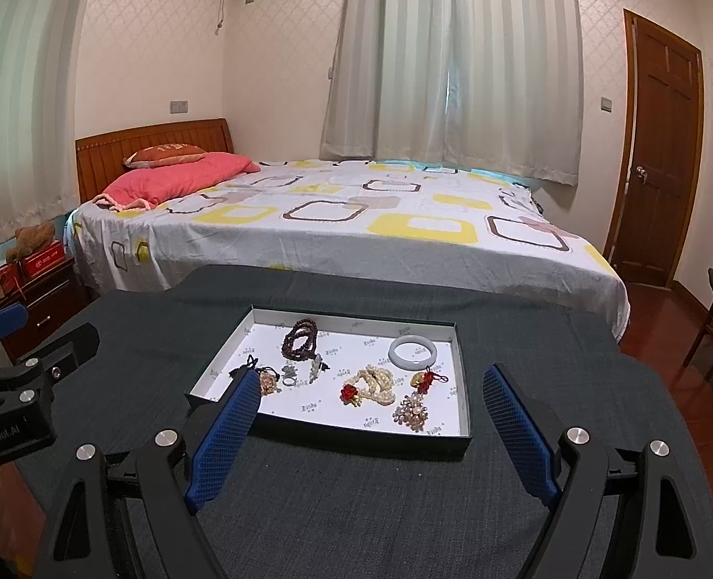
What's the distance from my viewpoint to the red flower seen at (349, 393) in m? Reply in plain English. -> The red flower seen at (349, 393) lies at roughly 0.378 m from the camera.
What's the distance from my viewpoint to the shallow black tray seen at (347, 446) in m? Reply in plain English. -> The shallow black tray seen at (347, 446) lies at roughly 0.314 m from the camera.
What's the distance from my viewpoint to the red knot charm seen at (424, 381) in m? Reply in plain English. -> The red knot charm seen at (424, 381) lies at roughly 0.396 m from the camera.
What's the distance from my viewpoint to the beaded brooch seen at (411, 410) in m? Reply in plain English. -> The beaded brooch seen at (411, 410) lies at roughly 0.346 m from the camera.
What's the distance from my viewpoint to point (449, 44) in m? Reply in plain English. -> Point (449, 44) lies at roughly 1.444 m from the camera.
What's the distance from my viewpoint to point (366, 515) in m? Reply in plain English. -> Point (366, 515) lies at roughly 0.244 m from the camera.
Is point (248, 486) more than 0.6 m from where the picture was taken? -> no
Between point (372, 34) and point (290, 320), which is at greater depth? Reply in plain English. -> Out of point (372, 34) and point (290, 320), the one further from the camera is point (372, 34).
